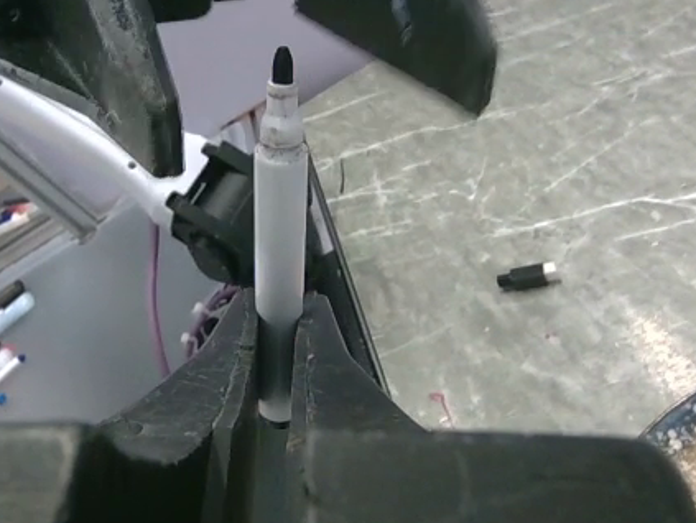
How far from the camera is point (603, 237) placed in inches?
18.07

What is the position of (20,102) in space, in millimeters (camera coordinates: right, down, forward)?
(-229, -111, 430)

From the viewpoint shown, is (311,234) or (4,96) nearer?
(4,96)

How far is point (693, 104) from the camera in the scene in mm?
486

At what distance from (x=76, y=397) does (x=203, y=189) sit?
0.293m

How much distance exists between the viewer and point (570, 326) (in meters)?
0.433

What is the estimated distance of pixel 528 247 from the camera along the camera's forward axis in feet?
1.583

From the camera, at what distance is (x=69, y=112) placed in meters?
0.430

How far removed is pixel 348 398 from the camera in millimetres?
86

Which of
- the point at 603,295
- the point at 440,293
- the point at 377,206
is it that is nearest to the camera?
the point at 603,295

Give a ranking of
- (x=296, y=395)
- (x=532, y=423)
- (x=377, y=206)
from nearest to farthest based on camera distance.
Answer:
(x=296, y=395)
(x=532, y=423)
(x=377, y=206)

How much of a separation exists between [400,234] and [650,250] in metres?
0.191

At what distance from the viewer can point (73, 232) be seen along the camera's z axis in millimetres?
779

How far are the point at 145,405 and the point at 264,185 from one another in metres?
0.042

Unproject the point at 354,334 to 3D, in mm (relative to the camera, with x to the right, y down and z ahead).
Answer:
(4, 57, 509)

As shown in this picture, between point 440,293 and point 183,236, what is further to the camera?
point 440,293

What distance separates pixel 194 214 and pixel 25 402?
14.16 inches

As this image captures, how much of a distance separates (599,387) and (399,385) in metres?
0.133

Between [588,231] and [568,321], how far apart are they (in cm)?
7.3

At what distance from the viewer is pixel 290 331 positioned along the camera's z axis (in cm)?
12.4

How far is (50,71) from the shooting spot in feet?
0.400

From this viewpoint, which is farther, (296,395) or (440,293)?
(440,293)

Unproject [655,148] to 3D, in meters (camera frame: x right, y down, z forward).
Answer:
(0.223, -0.082, 0.480)
